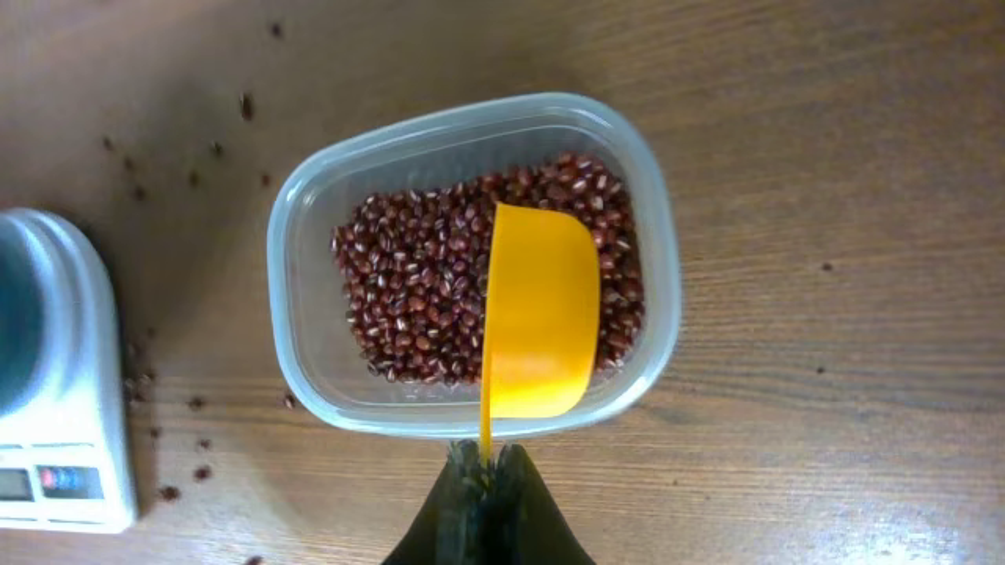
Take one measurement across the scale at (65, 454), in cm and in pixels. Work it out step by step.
Actual size ≈ 21.0 cm
Opposite edges: (68, 222), (68, 529)
Size in pixels = 529 − 222 = 307 px
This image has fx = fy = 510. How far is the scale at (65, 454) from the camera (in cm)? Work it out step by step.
Distance = focal length × actual size ÷ size in pixels = 510 × 21.0 ÷ 307 = 34.9 cm
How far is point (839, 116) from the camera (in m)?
0.211
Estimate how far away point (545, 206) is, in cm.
20.8
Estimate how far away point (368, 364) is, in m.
0.238
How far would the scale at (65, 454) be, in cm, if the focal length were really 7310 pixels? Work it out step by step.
Distance = focal length × actual size ÷ size in pixels = 7310 × 21.0 ÷ 307 = 500.0 cm
